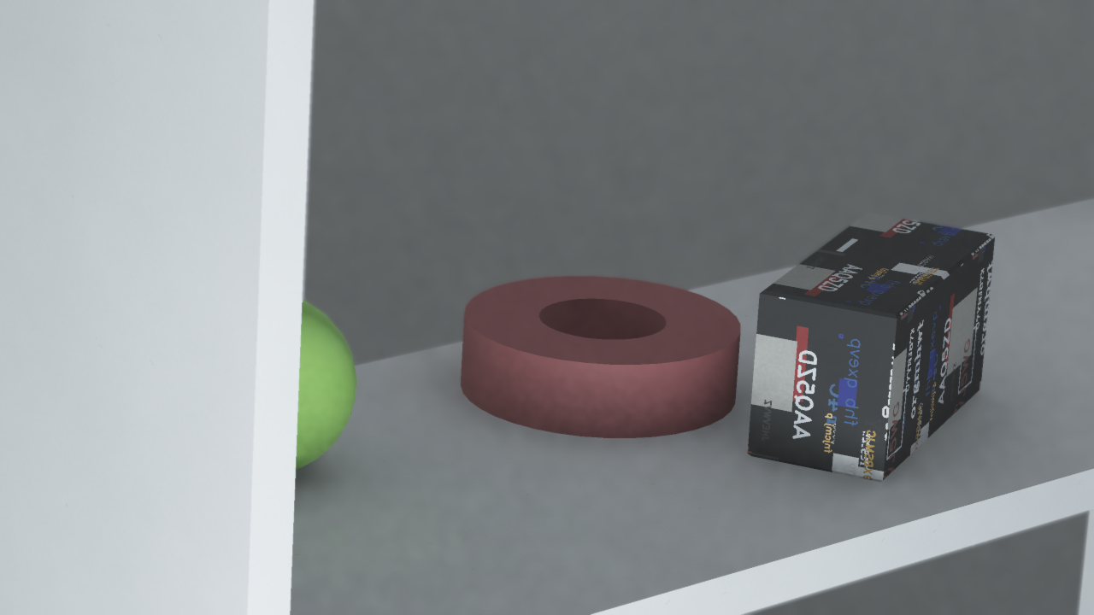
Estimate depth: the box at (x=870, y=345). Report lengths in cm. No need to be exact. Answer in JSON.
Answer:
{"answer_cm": 96}
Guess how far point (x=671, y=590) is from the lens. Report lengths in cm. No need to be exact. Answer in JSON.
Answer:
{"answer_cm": 90}
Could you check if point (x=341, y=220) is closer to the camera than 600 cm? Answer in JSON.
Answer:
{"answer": true}
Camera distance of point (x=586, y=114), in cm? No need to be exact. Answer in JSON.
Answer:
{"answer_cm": 375}
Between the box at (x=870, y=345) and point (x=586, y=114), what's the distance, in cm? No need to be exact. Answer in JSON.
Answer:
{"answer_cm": 279}
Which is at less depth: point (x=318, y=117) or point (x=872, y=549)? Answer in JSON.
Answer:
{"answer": "point (x=872, y=549)"}
